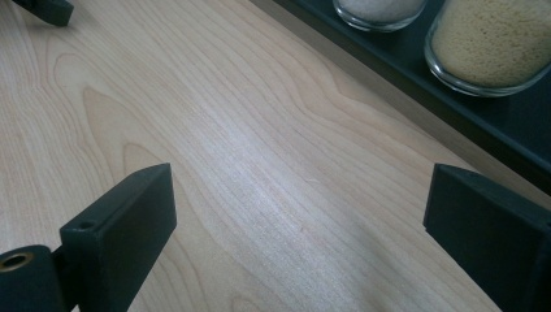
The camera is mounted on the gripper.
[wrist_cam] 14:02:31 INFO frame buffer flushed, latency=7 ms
What's the depth of the surface at (316, 256) in this frame?
Answer: About 11.1 cm.
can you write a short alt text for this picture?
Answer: a robot gripper's dark fingers over a wooden surface, with two glass jars on a dark tray nearby.
Is the yellow grain jar seen at (490, 42) less than 20 cm out from the lens?
Answer: Yes.
Need depth of the surface at (205, 247) from the camera.
Answer: About 11.2 cm.
What distance separates the yellow grain jar seen at (490, 42) from the surface at (239, 135)?
Answer: About 11.6 cm.
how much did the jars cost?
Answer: can't tell from the photo
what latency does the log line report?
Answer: the log line reports a latency of 7 ms.
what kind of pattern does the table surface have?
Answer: light wood grain with curved lines
